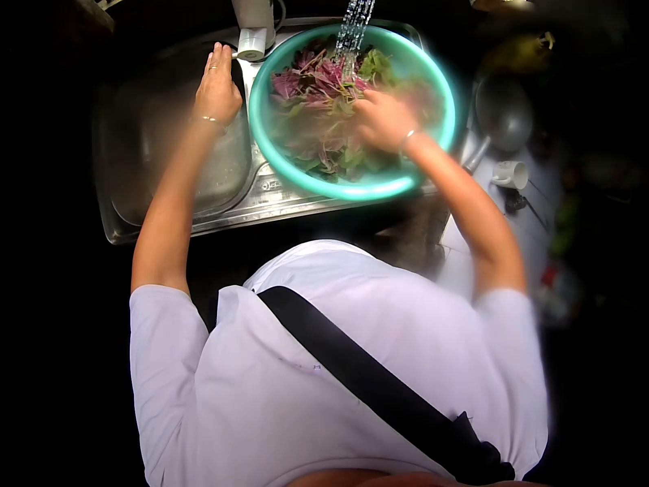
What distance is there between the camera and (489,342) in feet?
0.55

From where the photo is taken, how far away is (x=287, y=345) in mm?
174

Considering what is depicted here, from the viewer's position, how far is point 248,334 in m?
0.18

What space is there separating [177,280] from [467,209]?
1.231 feet

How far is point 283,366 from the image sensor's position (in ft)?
0.50

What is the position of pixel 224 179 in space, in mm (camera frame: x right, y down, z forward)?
(-248, -157, 568)

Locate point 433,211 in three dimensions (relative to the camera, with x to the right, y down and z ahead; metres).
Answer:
(0.283, -0.082, 0.601)

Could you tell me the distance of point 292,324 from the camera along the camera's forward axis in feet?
0.62

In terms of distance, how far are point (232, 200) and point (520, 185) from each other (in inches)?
26.19

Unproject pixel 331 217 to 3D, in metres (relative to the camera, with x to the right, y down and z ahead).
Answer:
(0.037, -0.138, 1.342)

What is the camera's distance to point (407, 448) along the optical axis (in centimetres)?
10.8

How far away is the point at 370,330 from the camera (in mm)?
184

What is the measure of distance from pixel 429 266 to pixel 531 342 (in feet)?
1.41

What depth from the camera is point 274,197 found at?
1.434ft

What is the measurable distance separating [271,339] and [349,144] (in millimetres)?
347

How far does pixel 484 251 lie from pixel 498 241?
0.03m

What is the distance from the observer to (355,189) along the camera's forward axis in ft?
1.24
